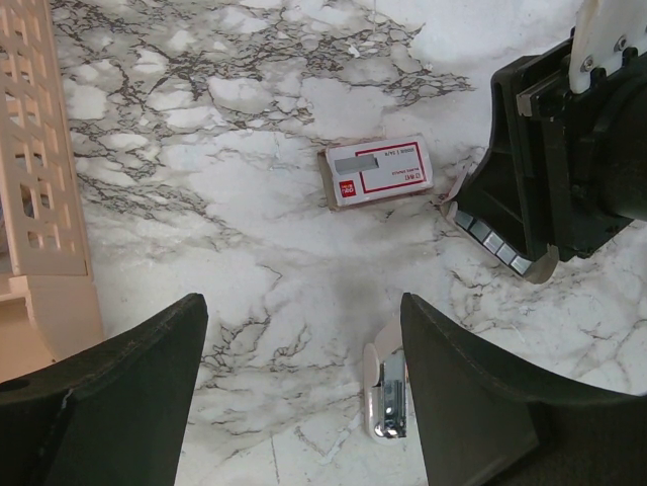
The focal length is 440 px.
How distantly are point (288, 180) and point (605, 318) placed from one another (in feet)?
0.846

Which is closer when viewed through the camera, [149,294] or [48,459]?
[48,459]

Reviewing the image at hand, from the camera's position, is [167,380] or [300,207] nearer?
[167,380]

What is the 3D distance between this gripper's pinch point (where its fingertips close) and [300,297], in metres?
0.130

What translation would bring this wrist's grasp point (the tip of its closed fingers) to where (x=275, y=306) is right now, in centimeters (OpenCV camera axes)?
(-2.3, 1.9, 12.5)

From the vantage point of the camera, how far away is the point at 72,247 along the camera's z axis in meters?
0.228

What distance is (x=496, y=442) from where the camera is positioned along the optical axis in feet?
0.224

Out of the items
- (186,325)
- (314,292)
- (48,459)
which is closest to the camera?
(48,459)

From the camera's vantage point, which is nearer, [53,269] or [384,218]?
[53,269]

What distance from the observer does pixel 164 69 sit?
0.884ft

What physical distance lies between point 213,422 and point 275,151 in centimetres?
17.1

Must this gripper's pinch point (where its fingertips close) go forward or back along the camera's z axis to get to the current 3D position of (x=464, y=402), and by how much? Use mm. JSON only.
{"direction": "back", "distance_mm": 66}

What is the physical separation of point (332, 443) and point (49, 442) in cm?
24.0

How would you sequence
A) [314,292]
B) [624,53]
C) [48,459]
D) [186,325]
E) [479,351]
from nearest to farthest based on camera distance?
[48,459] → [479,351] → [186,325] → [624,53] → [314,292]

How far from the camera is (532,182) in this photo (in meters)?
0.208

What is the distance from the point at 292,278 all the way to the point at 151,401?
0.595 ft

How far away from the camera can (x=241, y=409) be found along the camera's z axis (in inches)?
10.42

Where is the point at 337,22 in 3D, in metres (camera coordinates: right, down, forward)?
(0.009, -0.149, 0.296)

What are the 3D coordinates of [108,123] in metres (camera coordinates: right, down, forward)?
(-0.128, -0.071, 0.260)

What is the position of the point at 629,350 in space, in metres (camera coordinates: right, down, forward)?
(0.233, 0.082, 0.330)

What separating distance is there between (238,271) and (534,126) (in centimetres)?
17.9

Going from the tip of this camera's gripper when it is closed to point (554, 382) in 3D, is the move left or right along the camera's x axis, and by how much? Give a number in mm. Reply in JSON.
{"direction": "right", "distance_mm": 47}

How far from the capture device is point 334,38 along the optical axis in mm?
295

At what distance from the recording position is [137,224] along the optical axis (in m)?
0.260

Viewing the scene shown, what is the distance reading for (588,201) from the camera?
19.1 centimetres

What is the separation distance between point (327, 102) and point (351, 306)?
135 millimetres

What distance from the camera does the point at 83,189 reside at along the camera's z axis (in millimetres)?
254
